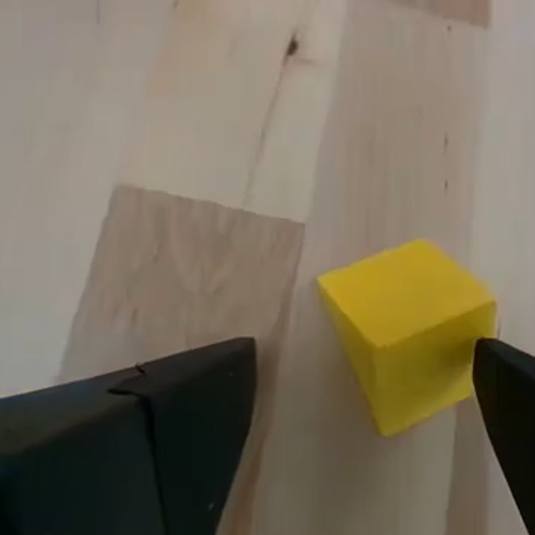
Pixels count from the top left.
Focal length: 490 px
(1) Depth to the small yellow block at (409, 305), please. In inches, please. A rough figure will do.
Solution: 4 in
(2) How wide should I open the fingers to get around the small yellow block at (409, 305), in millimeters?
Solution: 33 mm
